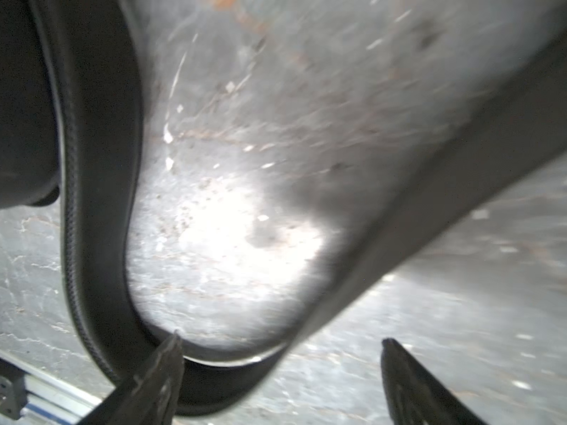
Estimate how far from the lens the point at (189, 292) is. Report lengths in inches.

6.0 in.

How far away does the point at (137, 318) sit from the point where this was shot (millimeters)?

169 mm.

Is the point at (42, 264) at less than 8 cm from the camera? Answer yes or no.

No.

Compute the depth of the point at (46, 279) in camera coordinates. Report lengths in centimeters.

17.6 cm.

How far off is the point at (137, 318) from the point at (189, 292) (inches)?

2.0 in.

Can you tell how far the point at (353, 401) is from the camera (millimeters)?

154 mm.

